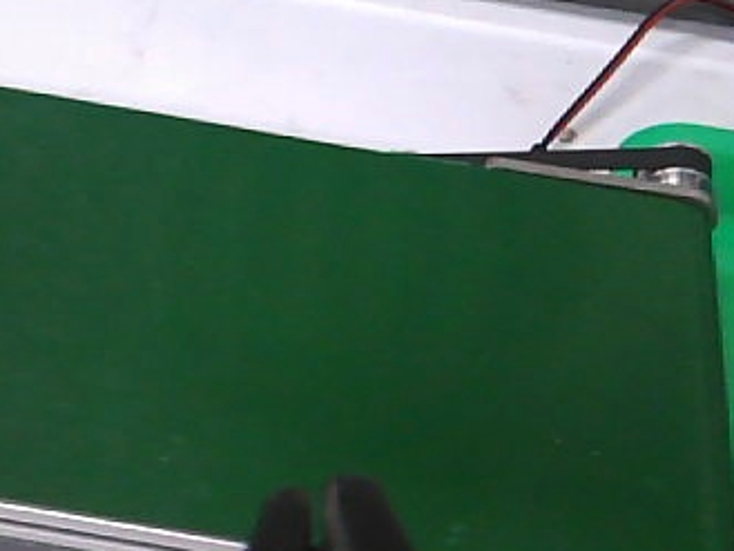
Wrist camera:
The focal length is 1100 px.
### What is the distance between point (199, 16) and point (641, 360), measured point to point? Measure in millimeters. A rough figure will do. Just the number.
272

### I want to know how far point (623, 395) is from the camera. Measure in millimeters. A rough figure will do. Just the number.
326

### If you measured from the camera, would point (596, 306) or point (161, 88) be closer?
point (596, 306)

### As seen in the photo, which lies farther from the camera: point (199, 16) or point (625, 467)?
point (199, 16)

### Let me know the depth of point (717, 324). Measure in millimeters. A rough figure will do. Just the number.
349

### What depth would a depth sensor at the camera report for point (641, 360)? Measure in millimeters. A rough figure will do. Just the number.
334

